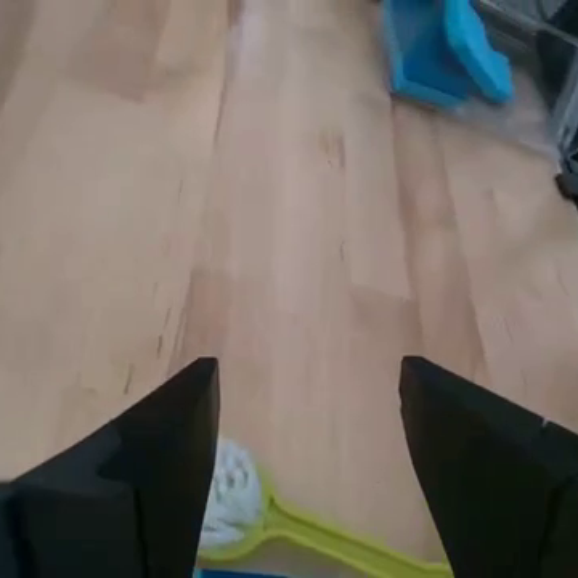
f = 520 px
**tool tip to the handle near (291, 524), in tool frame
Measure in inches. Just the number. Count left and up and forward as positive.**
(0.0, -3.5, 2.1)

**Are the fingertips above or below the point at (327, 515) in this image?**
above

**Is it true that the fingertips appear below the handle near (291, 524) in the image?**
no

